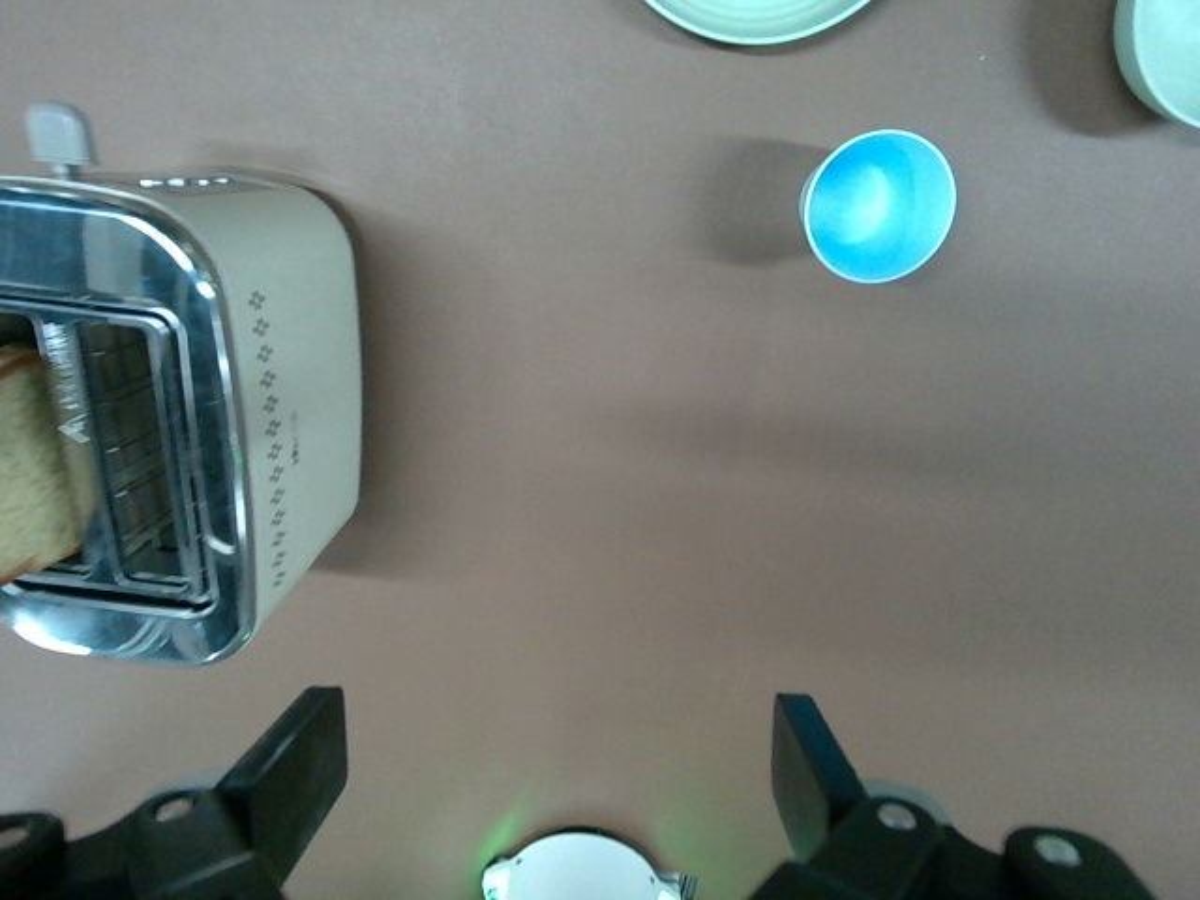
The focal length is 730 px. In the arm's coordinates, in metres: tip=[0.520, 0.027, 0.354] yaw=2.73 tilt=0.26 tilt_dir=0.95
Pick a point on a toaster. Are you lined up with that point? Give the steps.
Toaster: pixel (284, 394)
Spot straight below the gripper: (619, 371)
Error right in the picture ~ -0.172 m
Error up in the picture ~ 0.020 m, ignoring height (the point only appears below the landing spot because of the viewpoint)
Picture right, in the arm's axes = (cos(yaw), sin(yaw)) = (cos(2.73), sin(2.73)) = (-0.916, 0.400)
Picture up, in the arm's axes = (-sin(yaw), cos(yaw)) = (-0.400, -0.916)
Move = error right * picture right + error up * picture up = -0.172 * (-0.916, 0.400) + 0.020 * (-0.400, -0.916) = (0.150, -0.087) m
Goal = tip + move = (0.520, 0.027) + (0.150, -0.087) = (0.670, -0.060) m
Distance to move = sqrt(0.150**2 + (-0.087)**2) = 0.173 m
Lined up (within 0.02 m)? 0.173 >= 0.02, so no
